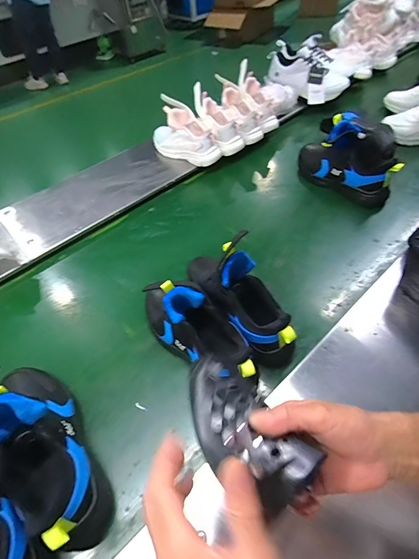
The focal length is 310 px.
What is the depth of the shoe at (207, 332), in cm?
51.4
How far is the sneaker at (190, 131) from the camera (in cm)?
89.6
